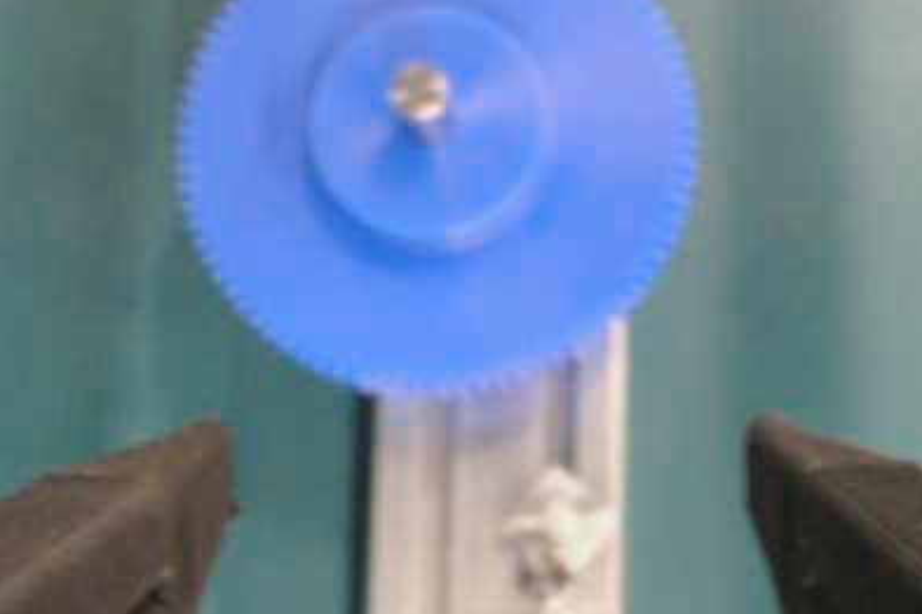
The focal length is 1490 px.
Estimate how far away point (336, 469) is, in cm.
38.9
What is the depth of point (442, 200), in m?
0.34
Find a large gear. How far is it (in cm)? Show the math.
Pixel: (435, 130)
Opposite edges: (179, 149), (693, 149)
Span in the image = 693 − 179 = 514 px
Physical span ≈ 12.2 cm
Distance = focal length × physical span / span in the image = 1490 × 12.2 / 514 = 35.4 cm
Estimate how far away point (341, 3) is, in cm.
35.8
